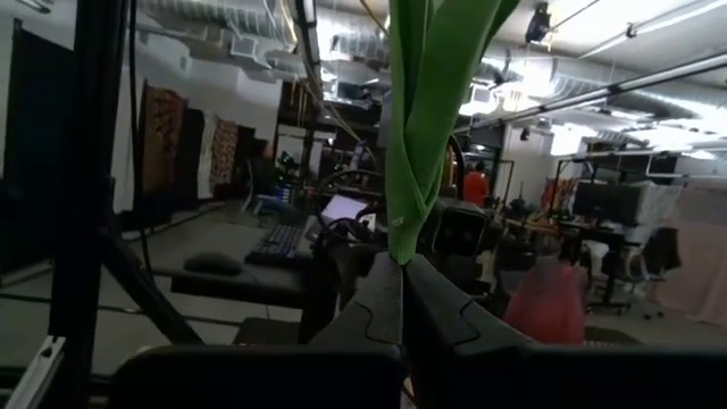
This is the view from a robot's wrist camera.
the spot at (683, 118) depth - 455 centimeters.
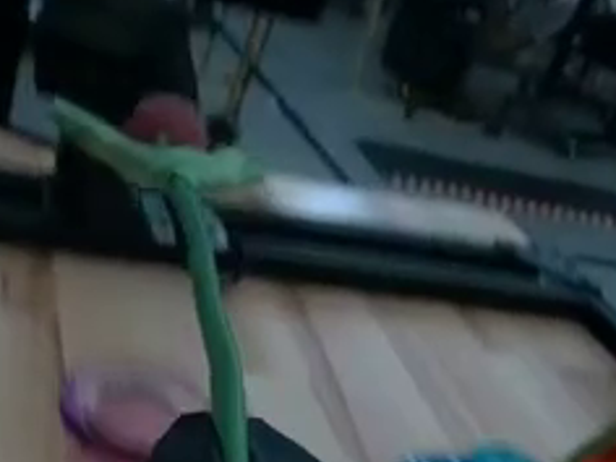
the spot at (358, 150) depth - 361 centimeters.
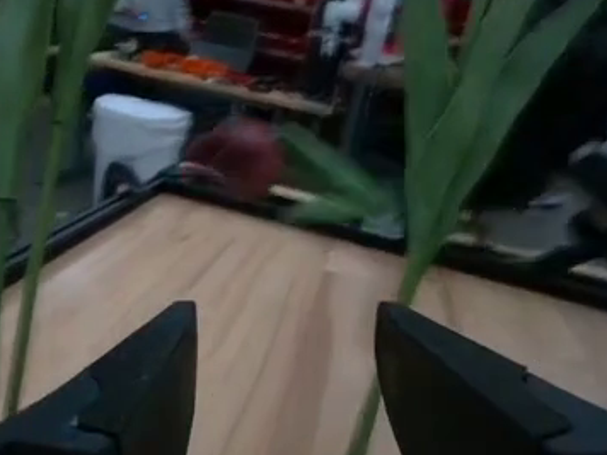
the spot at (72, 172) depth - 319 centimeters.
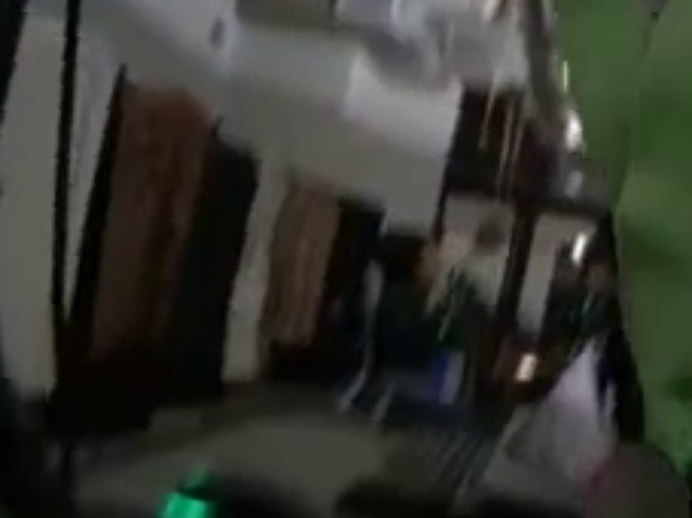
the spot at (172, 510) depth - 83 centimeters.
